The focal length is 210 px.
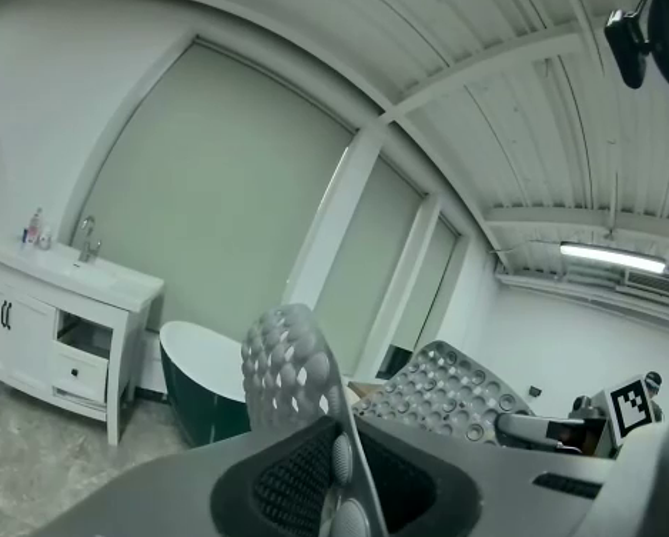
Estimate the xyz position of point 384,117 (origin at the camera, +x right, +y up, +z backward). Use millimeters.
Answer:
(423, 1321, -1713)

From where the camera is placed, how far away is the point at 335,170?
1.775 meters

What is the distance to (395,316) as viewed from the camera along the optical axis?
1971 mm

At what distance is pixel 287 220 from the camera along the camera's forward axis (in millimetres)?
1604

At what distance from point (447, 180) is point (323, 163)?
4.666ft

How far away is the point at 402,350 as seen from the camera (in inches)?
99.87

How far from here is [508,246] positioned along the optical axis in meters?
2.732

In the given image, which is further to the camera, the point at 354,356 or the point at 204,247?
the point at 354,356

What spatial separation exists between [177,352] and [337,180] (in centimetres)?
159.5

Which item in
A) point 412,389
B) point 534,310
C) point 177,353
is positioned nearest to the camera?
point 412,389

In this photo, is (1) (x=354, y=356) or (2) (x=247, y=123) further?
(1) (x=354, y=356)

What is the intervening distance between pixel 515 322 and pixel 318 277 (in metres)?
3.271

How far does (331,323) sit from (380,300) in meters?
0.566

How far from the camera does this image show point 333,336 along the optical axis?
186.1cm

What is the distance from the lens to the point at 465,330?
267.8 centimetres

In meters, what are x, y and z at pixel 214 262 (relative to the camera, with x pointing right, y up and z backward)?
(-0.809, 0.062, -1.362)

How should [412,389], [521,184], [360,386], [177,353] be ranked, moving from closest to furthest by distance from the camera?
[412,389] < [177,353] < [360,386] < [521,184]

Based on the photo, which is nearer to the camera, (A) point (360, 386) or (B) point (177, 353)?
(B) point (177, 353)

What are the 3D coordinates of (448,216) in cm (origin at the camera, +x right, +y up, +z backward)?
(137.3, 66.5, -246.1)

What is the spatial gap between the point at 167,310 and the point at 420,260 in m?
2.178

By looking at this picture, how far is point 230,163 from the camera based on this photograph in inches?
53.89

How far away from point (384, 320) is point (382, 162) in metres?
1.536

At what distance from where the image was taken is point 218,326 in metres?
1.387
